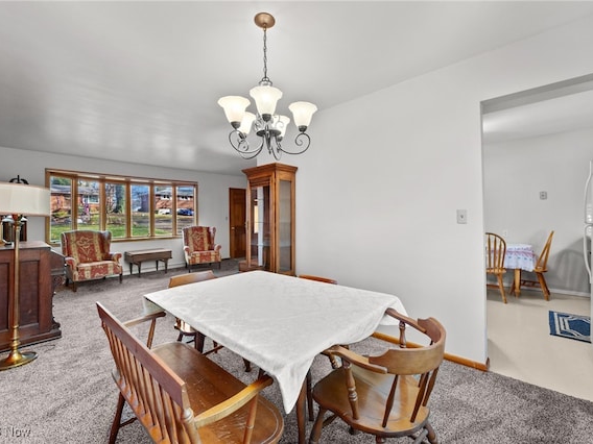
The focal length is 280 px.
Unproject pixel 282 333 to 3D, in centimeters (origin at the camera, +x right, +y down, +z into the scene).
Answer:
(-6, 50, 125)

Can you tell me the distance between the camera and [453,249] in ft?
7.56

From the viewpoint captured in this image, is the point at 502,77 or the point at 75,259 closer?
the point at 502,77

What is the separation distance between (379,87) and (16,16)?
8.90 feet

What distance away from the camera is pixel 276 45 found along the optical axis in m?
2.04

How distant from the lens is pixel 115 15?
1.77 m

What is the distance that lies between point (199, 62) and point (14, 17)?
1095 mm

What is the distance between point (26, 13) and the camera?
1.76 meters

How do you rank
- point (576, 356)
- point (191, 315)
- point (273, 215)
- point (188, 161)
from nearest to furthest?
point (191, 315) → point (576, 356) → point (273, 215) → point (188, 161)

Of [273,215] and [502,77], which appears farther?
[273,215]

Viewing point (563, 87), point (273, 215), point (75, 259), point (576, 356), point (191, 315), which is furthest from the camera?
point (75, 259)

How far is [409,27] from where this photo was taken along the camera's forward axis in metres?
1.85

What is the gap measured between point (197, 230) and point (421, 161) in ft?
17.8

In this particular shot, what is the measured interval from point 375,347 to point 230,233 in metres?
5.96

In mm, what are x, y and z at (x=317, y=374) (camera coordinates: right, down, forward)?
(172, 1182, 2136)

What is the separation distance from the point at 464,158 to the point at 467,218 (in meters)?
0.49

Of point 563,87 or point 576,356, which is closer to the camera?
point 563,87

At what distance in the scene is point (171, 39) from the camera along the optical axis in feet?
6.54

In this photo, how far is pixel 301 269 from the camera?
3.56 metres

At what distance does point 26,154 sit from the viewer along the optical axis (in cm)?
502

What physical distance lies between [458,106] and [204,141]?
3.60 m

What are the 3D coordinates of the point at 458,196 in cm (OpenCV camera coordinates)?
(137, -21, 227)

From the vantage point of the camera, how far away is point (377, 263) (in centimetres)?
281
